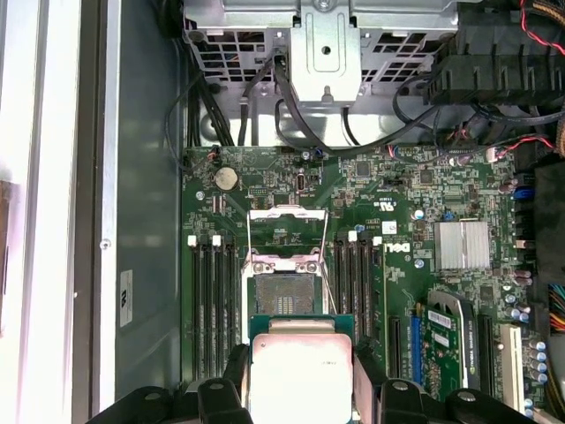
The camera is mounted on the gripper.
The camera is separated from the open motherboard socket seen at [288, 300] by 12.1 in.
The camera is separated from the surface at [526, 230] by 12.2 in.
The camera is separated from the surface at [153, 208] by 9.6 in.
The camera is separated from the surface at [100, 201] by 6.3 in.
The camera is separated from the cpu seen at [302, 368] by 5.4 in.
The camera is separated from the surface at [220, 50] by 10.8 in.
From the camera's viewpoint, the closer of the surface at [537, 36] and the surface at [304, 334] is the surface at [304, 334].
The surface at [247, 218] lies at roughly 12.3 in from the camera.
